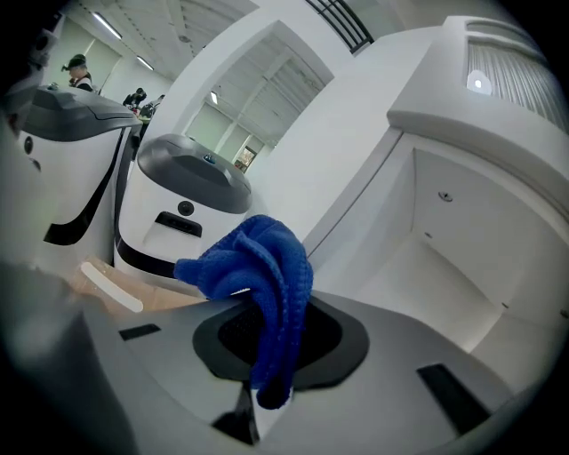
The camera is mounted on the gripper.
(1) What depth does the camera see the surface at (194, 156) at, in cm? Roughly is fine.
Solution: 33 cm
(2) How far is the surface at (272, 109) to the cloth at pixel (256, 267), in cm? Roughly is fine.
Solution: 359 cm
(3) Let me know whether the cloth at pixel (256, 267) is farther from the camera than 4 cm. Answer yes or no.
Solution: Yes
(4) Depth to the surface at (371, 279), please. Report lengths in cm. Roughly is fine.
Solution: 24 cm
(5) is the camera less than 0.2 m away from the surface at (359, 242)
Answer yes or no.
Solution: Yes
